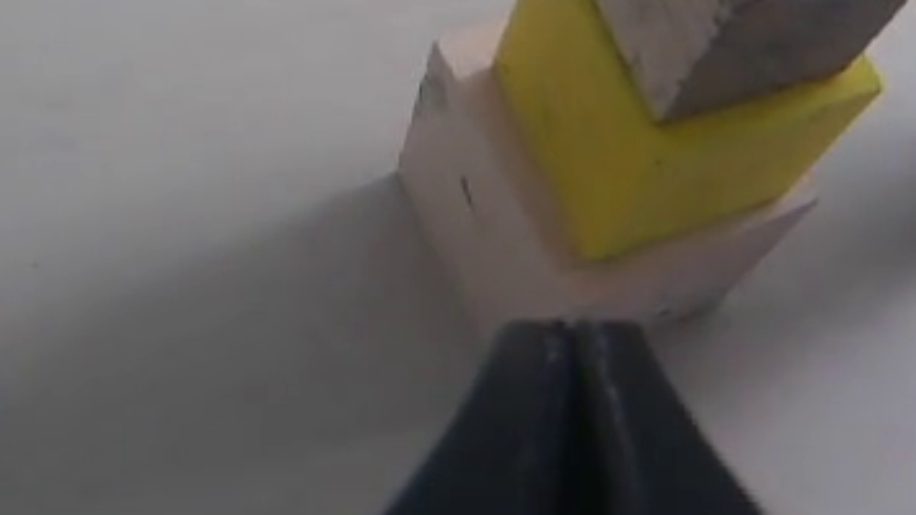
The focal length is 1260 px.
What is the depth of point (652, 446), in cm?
9.1
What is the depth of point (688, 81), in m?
0.247
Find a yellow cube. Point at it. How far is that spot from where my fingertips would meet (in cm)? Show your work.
Where the fingertips would meet: pixel (586, 416), depth ≈ 12.0 cm
Yellow cube: pixel (634, 176), depth ≈ 27.0 cm
Ahead = object depth - fingertip depth = 27.0 - 12.0 = 15.0 cm
Right of the fingertips ≈ 1.2 cm
Down from the fingertips ≈ -1.1 cm
Straight-line distance = sqrt(ahead^2 + right^2 + down^2) = sqrt(15.0^2 + 1.2^2 + (-1.1)^2) = 15.1 cm
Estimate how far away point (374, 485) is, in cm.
34.8
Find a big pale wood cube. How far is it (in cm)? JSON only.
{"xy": [479, 194], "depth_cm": 33.7}
